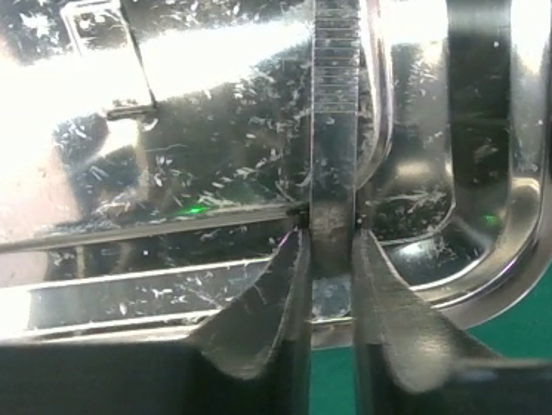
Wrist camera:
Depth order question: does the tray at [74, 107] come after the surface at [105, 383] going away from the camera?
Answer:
yes
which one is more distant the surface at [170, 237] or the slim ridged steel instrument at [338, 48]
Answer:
My answer is the surface at [170, 237].
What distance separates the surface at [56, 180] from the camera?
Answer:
Somewhere near 14.5cm.
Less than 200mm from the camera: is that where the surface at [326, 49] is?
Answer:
yes
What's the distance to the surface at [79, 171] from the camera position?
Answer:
About 14.3cm from the camera.
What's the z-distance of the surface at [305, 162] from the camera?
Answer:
Depth: 13.7cm.
